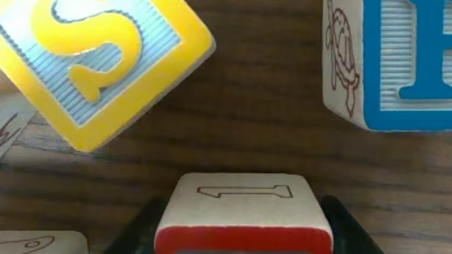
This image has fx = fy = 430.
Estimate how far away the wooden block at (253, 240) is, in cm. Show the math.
Actual size: about 2.9 cm
Opposite edges: (155, 240), (332, 240)
Size in pixels = 332 - 155 = 177 px
Depth = focal length * actual size / size in pixels = 430 * 2.9 / 177 = 7.0 cm
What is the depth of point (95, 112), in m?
0.07
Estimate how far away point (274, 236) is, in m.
0.07
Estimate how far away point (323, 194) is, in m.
0.10
